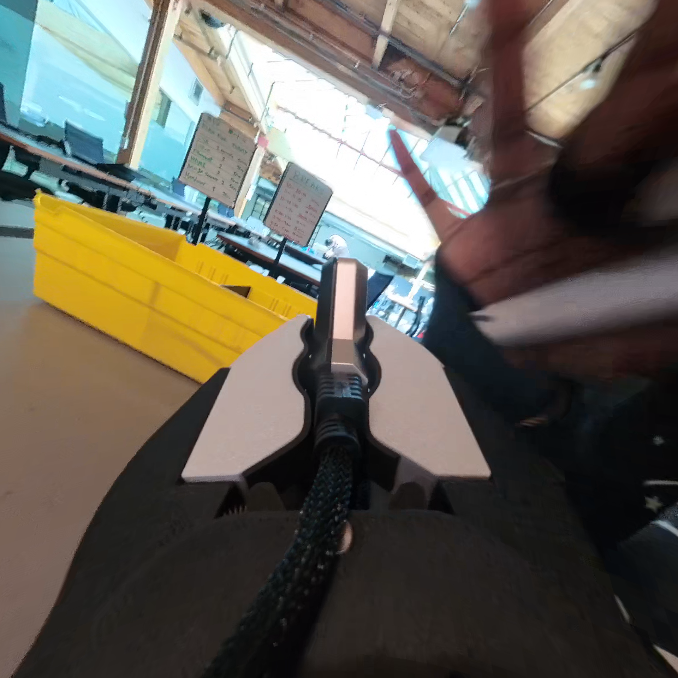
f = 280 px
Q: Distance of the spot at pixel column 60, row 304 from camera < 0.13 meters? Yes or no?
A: no
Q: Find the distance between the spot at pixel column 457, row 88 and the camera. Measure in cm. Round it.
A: ~355 centimeters
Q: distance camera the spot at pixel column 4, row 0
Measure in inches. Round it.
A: ~130 inches
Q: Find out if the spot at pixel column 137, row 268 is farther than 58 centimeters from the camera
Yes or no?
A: no
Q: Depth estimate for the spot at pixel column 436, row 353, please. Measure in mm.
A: ~188 millimeters
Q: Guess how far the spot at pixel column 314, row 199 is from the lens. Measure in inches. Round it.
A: ~56 inches
